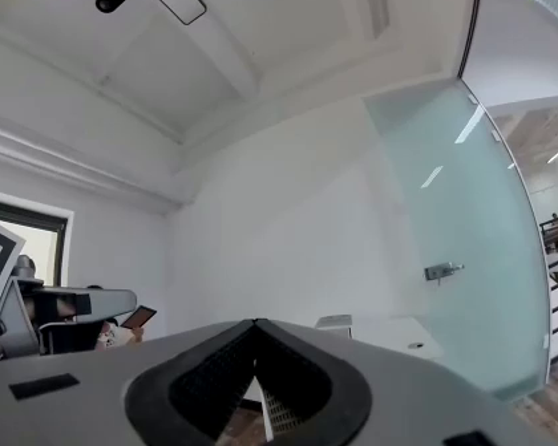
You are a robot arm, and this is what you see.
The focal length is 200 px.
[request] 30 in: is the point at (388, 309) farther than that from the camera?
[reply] Yes.
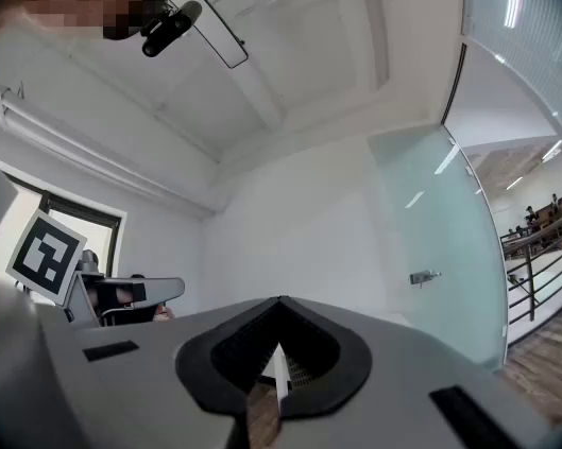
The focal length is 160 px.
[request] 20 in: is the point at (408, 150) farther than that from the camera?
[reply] Yes.
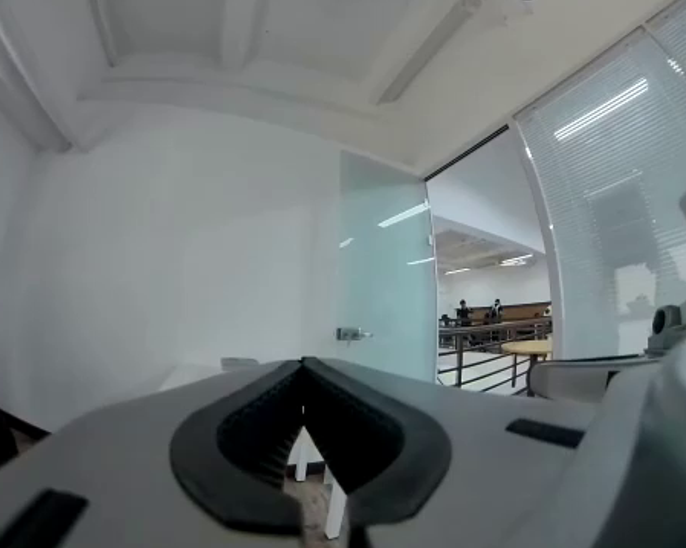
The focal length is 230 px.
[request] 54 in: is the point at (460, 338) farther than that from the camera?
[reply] Yes.
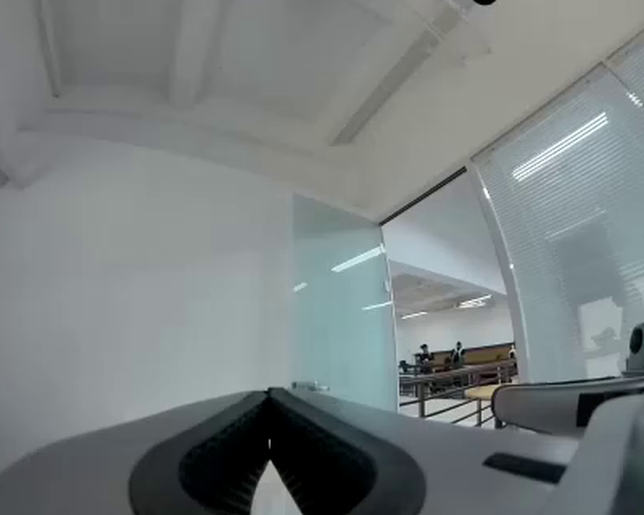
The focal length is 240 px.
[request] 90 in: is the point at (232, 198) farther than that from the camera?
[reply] No.
